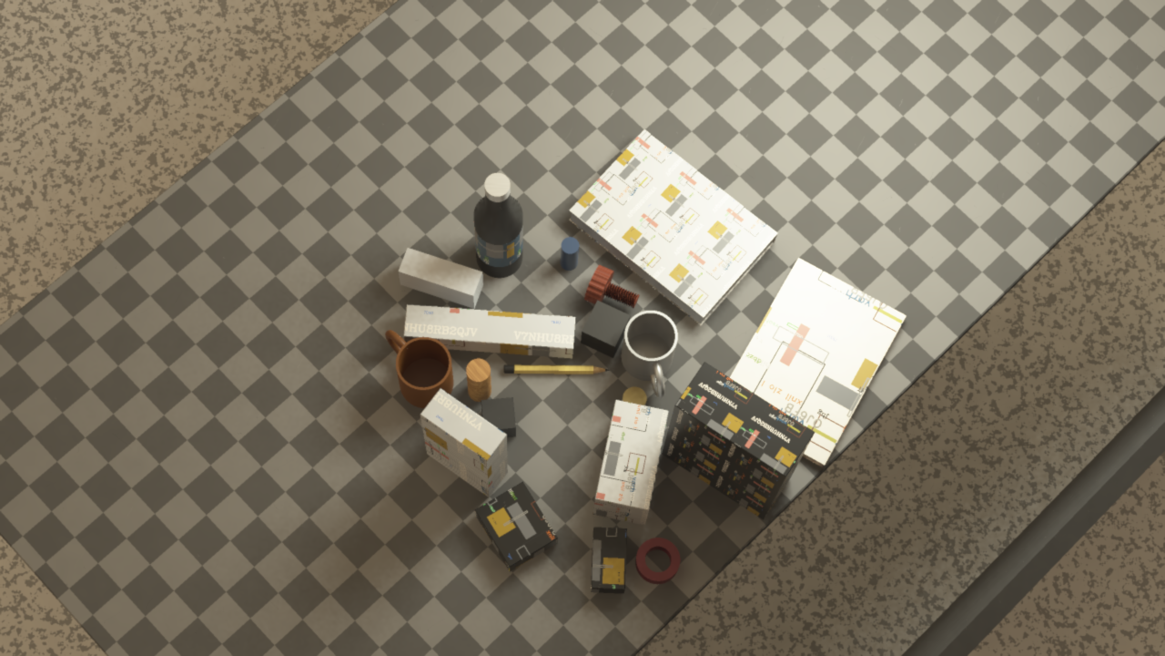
**Question:** Estimate the camera's range to the bottle at (498, 229).
A. 1.40 m B. 2.26 m
**Answer:** B.

**Question:** Could you tell me how far apart the box at (609, 560) and the book at (673, 227) really are?
A. 0.70 m B. 0.44 m
**Answer:** B.

**Question:** If I drew a straight line from the bottle at (498, 229) to the surface at (889, 422), how long would it be?
A. 0.15 m B. 0.29 m C. 1.05 m D. 0.55 m
**Answer:** C.

**Question:** What's the z-distance of the surface at (702, 601) from the camera?
A. 2.97 m B. 0.35 m C. 1.46 m D. 0.71 m
**Answer:** A.

**Question:** Is the book at (673, 227) out past 5 m from the camera?
A. Yes B. No
**Answer:** B.

**Question:** Tell me the distance between the surface at (169, 460) and the surface at (702, 601).
A. 1.00 m B. 3.15 m C. 5.61 m D. 1.77 m
**Answer:** A.

**Question:** How do the surface at (767, 589) and the surface at (627, 390) compare, which is closer to the camera?
A. the surface at (627, 390) B. the surface at (767, 589)
**Answer:** A.

**Question:** From the camera, how far is the box at (609, 560)?
A. 3.75 m B. 6.20 m C. 10.26 m D. 2.26 m
**Answer:** D.

